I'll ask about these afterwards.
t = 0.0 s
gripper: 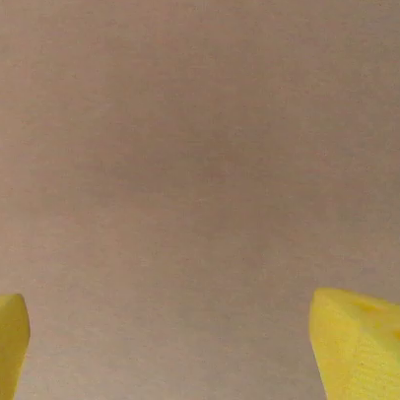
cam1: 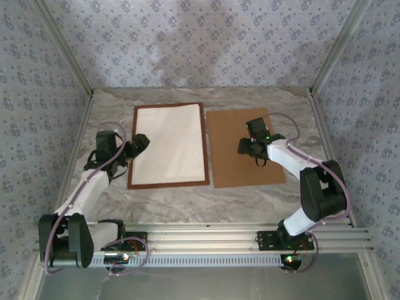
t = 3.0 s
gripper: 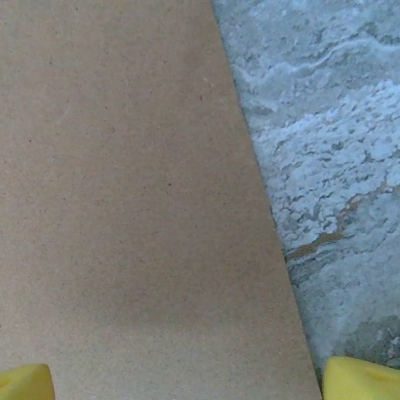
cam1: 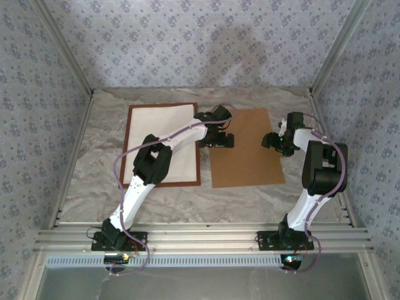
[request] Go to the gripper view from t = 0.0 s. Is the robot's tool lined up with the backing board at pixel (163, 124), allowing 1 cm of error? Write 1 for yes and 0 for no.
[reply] 0
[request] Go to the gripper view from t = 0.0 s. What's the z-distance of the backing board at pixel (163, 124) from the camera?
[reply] About 15 cm.
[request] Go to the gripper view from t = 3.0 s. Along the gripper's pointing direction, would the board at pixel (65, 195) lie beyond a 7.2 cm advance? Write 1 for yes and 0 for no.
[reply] 0
